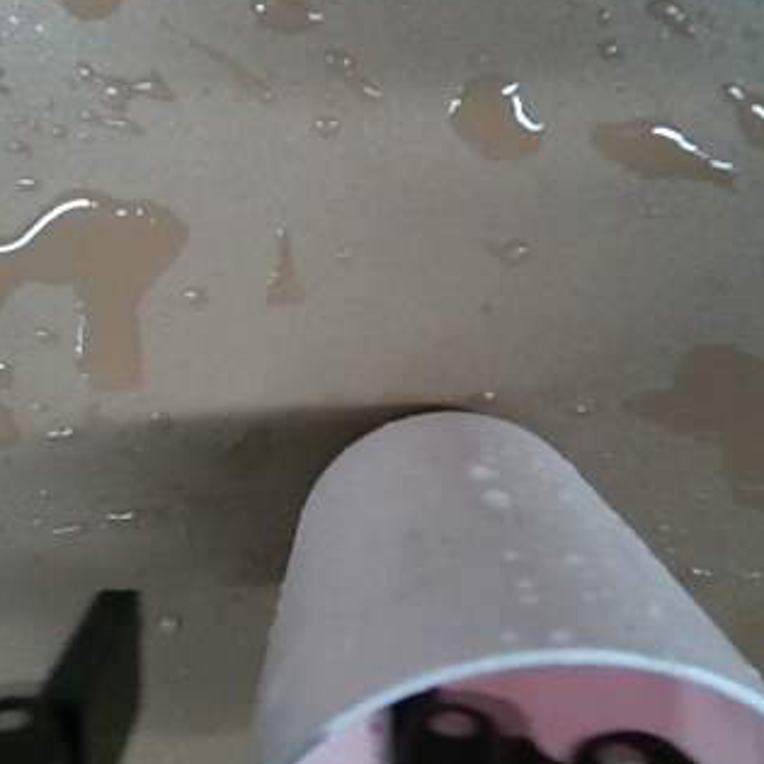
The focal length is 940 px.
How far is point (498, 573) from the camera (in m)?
0.116
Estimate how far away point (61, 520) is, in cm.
18.9
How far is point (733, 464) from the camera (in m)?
0.187
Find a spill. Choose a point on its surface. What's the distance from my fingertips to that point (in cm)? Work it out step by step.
Where the fingertips would meet: pixel (254, 681), depth ≈ 16.4 cm
Spill: pixel (653, 146), depth ≈ 16.4 cm
Ahead = object depth − fingertip depth = 16.4 − 16.4 = 0.0 cm
Right of the fingertips ≈ 7.0 cm
Down from the fingertips ≈ -9.4 cm
Straight-line distance = √(ahead² + right² + down²) = √(0.0² + 7.0² + (-9.4)²) = 11.7 cm
